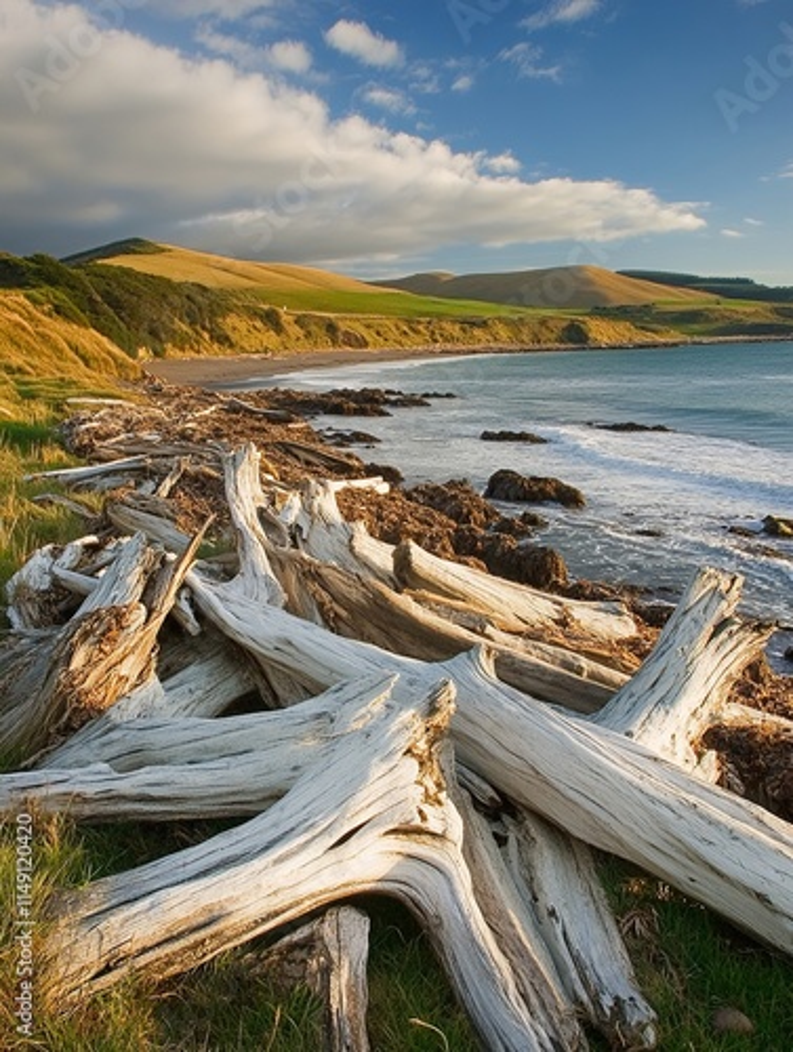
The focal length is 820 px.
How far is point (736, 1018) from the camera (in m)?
2.433
